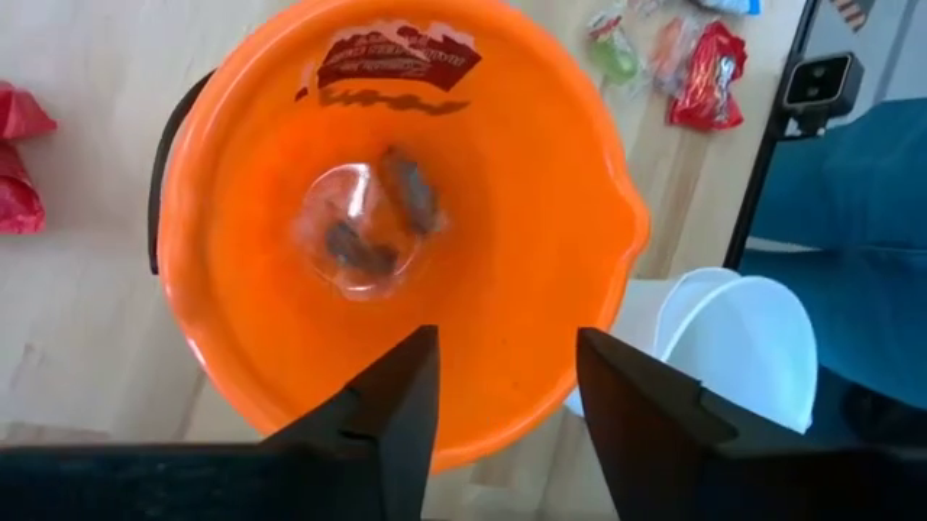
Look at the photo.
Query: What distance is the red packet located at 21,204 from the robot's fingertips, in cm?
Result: 22.2
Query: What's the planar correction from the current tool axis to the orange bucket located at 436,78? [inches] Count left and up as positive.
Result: 0.9, 2.4
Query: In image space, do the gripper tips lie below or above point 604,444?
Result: above
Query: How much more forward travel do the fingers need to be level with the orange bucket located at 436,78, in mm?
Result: 119
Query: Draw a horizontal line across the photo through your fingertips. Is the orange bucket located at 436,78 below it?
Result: no
